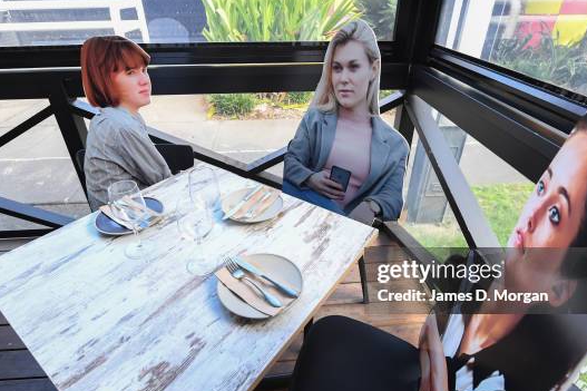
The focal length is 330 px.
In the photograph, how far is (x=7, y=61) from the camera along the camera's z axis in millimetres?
1972

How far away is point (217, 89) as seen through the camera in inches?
81.3

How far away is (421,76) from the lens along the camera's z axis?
1936mm

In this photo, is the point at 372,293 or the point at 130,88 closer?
the point at 130,88

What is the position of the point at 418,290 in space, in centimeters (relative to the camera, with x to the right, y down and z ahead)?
(76, 58, 195)

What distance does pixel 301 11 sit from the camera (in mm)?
1969

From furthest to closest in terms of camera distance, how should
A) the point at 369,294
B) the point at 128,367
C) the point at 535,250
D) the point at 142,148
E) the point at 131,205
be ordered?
the point at 369,294
the point at 142,148
the point at 131,205
the point at 128,367
the point at 535,250

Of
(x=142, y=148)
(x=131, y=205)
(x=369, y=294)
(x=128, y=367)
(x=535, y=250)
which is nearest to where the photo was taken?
(x=535, y=250)

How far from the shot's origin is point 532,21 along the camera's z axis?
1.24 metres

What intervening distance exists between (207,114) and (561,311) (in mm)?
2260

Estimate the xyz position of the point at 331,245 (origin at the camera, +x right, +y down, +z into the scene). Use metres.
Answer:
(0.12, 0.16, 1.06)

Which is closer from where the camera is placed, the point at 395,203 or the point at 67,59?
the point at 395,203

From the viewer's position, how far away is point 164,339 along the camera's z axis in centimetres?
77

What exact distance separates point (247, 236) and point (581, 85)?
1.18m

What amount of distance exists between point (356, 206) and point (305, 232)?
48 cm

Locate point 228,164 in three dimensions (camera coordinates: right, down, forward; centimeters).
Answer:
(-45, -22, 233)

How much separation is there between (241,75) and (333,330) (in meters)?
1.59

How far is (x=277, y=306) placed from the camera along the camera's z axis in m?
0.81

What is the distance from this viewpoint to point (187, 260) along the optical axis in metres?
1.00

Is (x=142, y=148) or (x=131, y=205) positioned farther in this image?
(x=142, y=148)

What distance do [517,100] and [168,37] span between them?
1.86 meters

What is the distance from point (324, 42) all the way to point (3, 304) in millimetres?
1940

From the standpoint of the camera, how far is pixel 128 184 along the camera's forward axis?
1082 mm
